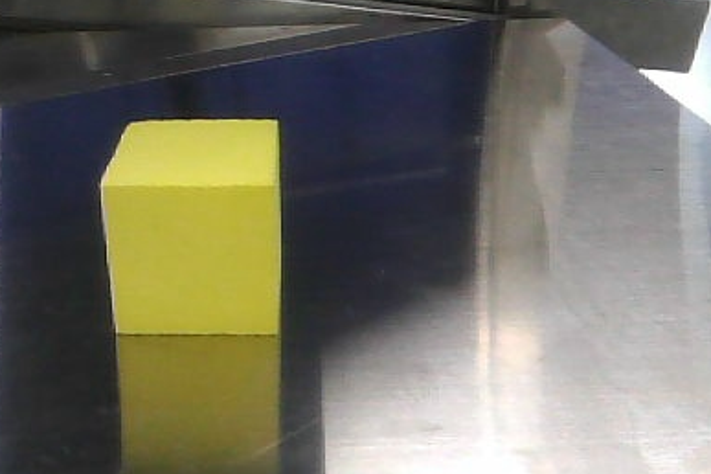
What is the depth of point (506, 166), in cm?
77.8
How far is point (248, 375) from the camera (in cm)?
33.2
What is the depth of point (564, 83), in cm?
74.9
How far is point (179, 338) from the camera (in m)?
0.327
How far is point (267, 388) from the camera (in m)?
0.334
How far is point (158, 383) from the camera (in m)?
0.335
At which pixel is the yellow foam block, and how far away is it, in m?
(191, 212), 0.308 m
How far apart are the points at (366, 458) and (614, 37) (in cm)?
63.3
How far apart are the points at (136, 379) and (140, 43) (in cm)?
44.2
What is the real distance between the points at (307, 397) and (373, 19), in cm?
51.4
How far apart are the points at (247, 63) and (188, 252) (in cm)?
49.6
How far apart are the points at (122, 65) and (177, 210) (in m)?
0.453
